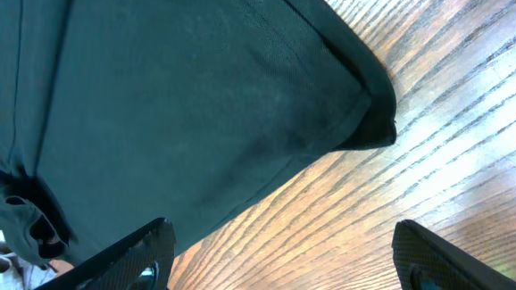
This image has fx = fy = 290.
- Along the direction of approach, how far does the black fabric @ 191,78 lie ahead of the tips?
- 0.108 metres
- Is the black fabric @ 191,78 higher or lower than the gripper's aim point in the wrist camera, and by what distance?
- 0.023 metres up
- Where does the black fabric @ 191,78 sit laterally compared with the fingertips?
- 0.059 metres left
